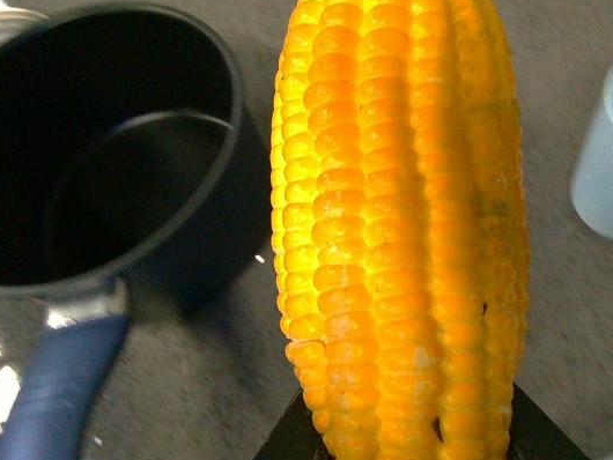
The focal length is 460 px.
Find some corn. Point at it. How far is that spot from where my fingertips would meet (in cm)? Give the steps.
Where the fingertips would meet: pixel (399, 354), depth ≈ 10.0 cm
Corn: pixel (400, 231), depth ≈ 6.8 cm
Ahead = object depth − fingertip depth = 6.8 − 10.0 = -3.2 cm
Right of the fingertips ≈ -0.2 cm
Down from the fingertips ≈ -2.5 cm
Straight-line distance = √(ahead² + right² + down²) = √((-3.2)² + (-0.2)² + (-2.5)²) = 4.1 cm
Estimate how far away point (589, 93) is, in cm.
31.5
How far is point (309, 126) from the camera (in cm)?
7.7
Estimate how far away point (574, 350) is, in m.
0.240
